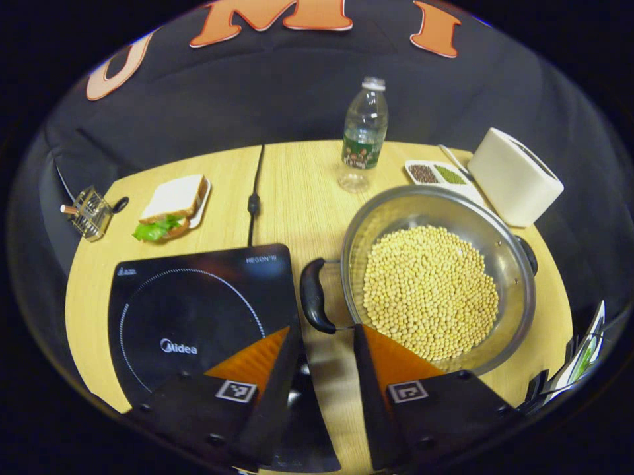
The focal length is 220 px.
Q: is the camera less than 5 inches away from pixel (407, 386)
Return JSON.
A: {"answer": true}
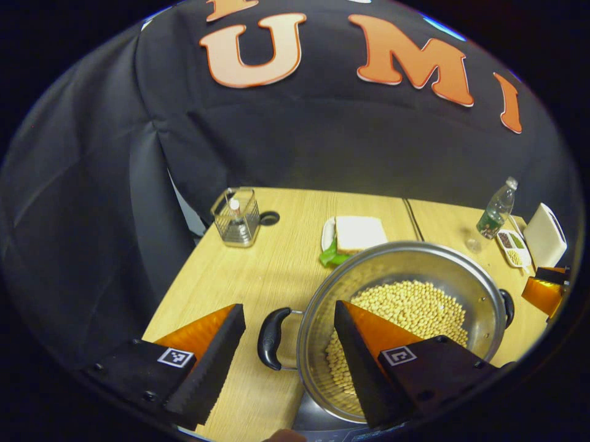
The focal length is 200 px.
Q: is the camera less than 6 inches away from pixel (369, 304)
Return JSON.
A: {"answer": false}
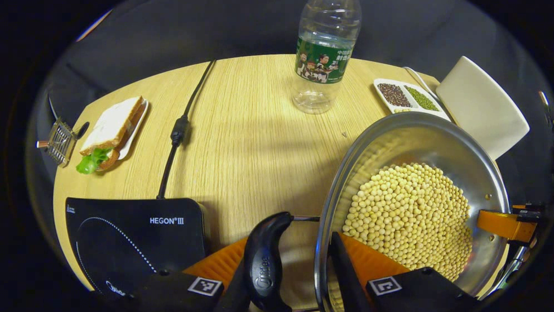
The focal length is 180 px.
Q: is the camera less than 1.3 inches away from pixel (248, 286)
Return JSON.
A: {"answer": false}
